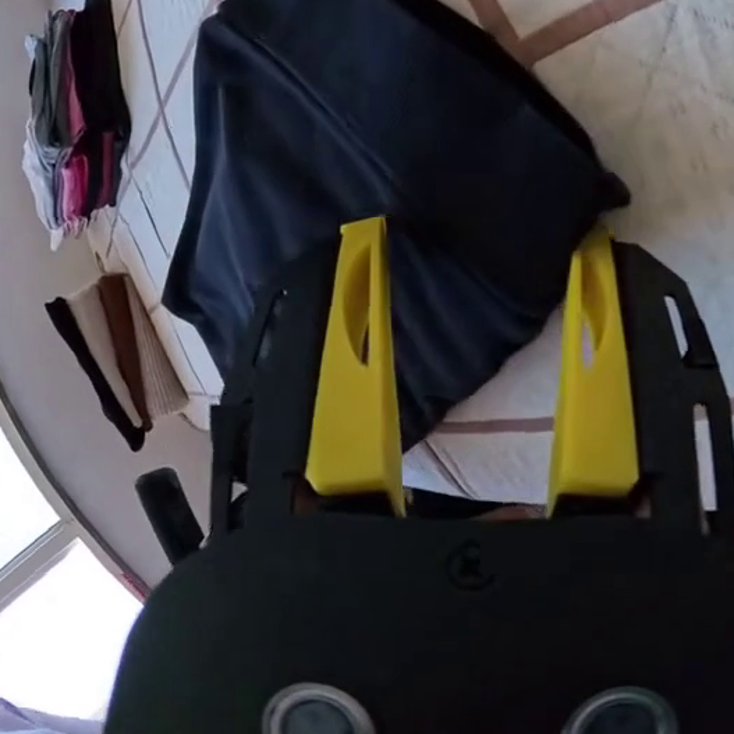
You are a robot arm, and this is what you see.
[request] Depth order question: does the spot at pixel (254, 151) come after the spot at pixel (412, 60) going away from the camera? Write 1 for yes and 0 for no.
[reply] 1
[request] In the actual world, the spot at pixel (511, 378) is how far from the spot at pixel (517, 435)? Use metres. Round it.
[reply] 0.04 m.
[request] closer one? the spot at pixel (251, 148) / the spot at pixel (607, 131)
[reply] The spot at pixel (607, 131).
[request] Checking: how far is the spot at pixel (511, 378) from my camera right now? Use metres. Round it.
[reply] 0.18 m.
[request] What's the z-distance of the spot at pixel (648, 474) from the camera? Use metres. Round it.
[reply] 0.06 m.
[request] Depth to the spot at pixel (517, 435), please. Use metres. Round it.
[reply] 0.21 m.
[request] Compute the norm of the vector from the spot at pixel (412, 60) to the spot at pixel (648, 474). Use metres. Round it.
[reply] 0.14 m.
